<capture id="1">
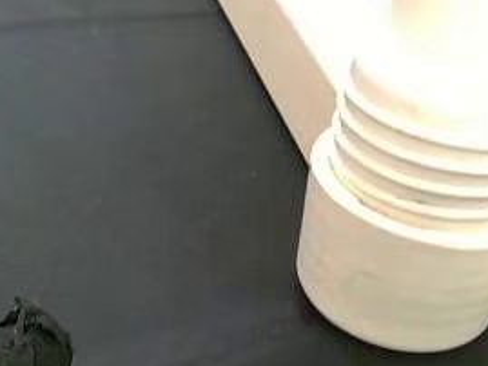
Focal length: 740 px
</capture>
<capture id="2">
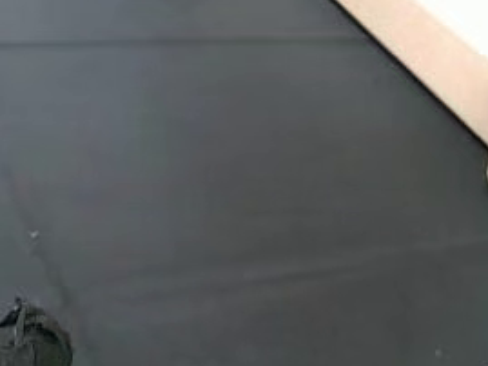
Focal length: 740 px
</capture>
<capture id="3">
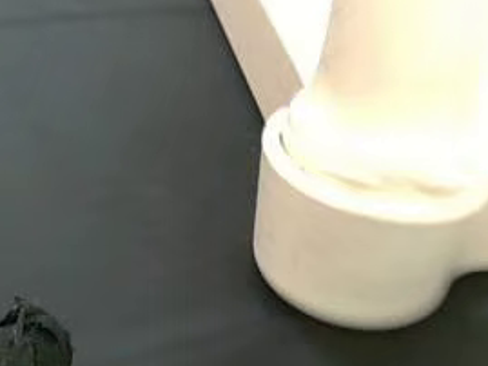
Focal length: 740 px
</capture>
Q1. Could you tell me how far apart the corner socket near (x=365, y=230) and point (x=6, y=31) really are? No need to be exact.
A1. ~0.21 metres

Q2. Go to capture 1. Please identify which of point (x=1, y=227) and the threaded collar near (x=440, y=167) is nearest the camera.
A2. the threaded collar near (x=440, y=167)

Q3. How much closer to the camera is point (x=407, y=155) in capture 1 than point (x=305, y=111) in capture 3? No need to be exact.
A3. 0.03 metres

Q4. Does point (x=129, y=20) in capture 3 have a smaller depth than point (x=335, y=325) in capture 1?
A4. nope

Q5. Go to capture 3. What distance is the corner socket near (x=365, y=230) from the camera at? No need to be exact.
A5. ~0.17 metres

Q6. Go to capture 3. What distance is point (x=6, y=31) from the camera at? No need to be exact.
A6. ~0.31 metres

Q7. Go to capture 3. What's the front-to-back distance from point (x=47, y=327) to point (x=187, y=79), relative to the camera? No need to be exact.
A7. ~0.20 metres

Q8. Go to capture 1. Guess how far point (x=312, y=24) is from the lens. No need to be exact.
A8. ~0.25 metres

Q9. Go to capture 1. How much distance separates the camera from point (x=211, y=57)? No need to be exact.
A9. ~0.31 metres

